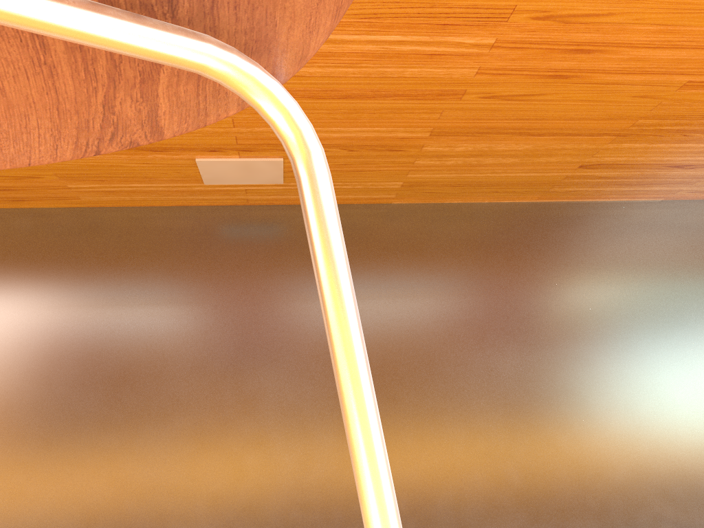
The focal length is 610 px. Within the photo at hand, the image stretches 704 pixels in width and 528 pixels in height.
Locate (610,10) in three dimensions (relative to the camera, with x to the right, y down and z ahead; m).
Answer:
(0.22, -0.22, 0.53)

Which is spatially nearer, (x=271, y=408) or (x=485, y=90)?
(x=485, y=90)

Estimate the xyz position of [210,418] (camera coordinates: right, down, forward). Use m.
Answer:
(-0.22, 0.24, 0.93)

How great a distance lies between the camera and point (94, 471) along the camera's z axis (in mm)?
898

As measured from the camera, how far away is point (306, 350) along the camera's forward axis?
969 millimetres

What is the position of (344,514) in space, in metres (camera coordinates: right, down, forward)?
(-0.01, 0.38, 0.92)

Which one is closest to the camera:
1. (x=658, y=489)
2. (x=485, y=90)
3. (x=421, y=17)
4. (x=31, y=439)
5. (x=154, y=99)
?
(x=154, y=99)

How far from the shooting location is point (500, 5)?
51 cm

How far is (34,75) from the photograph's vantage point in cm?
20

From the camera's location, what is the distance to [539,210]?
1065 mm

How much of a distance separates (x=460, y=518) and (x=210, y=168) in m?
0.64

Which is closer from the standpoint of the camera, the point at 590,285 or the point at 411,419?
the point at 411,419

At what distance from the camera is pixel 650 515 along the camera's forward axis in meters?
0.97

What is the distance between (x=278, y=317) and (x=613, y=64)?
1.96ft

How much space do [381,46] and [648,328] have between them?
2.44 ft

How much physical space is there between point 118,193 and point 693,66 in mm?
772

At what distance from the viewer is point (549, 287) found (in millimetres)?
1037

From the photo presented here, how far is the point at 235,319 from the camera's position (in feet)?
3.18

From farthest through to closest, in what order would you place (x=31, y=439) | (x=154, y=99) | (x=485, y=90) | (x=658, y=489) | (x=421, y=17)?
(x=658, y=489), (x=31, y=439), (x=485, y=90), (x=421, y=17), (x=154, y=99)

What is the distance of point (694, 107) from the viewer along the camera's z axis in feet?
2.38

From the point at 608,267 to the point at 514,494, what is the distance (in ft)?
1.36

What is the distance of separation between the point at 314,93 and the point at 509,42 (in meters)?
0.20
